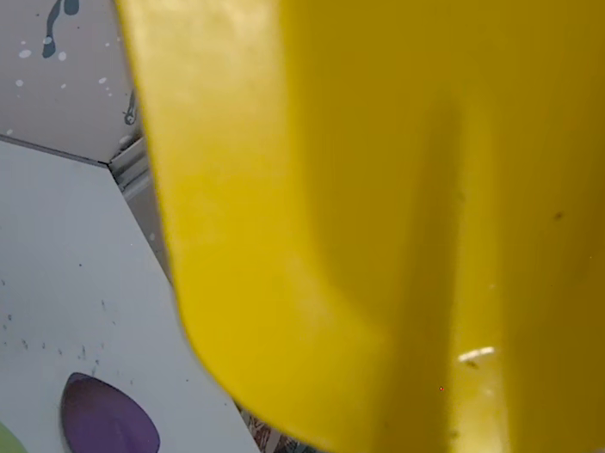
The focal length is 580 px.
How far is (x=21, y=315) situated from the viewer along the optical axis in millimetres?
576

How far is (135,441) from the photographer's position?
54.4 centimetres

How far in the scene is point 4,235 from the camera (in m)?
0.622

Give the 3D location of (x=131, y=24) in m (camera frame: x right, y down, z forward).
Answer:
(-0.016, -0.018, 0.063)

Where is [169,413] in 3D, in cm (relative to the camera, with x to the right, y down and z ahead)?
(-13.0, 18.4, 64.8)

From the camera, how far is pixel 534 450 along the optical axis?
0.254ft

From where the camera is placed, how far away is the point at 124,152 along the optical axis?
0.905 metres

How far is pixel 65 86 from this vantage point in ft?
2.501

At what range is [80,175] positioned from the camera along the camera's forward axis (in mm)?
792

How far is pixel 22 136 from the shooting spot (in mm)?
777

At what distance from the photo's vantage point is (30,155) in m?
0.732
